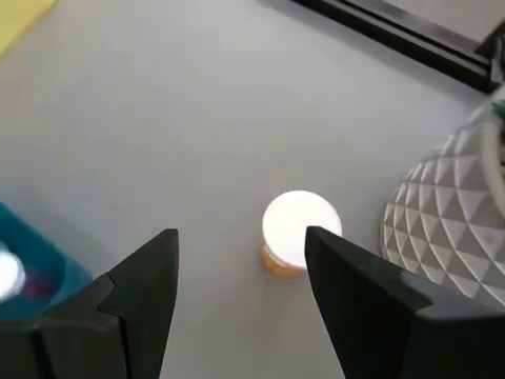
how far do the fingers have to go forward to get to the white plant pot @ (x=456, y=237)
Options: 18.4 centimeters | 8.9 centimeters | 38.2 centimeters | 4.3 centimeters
4.3 centimeters
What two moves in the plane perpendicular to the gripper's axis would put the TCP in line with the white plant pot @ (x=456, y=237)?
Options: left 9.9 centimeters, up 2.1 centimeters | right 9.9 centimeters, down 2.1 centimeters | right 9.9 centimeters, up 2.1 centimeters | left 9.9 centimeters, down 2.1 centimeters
right 9.9 centimeters, down 2.1 centimeters
